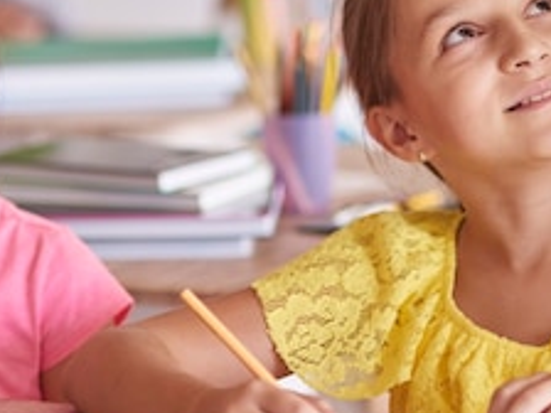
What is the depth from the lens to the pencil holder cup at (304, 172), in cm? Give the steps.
Edge pixels: (306, 113), (306, 218)
Real span parallel to the image plane ≈ 9.0 cm
Apparent span = 218 - 113 = 105 px
Focal length ≈ 3920 px
Distance from the camera = focal length * real span / apparent span = 3920 * 9.0 / 105 = 336.0 cm
